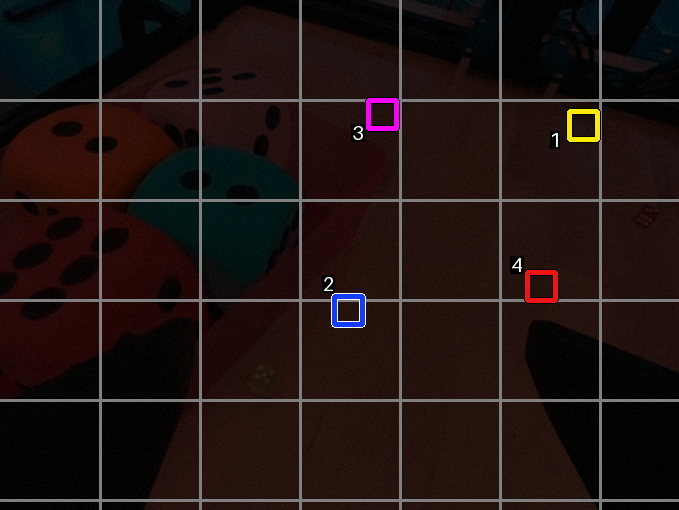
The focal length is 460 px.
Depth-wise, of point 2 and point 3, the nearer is point 2.
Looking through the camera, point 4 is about 13 inches away.
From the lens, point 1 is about 20 inches away.
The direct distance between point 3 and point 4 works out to 9 inches.
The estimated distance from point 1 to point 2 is 14 inches.
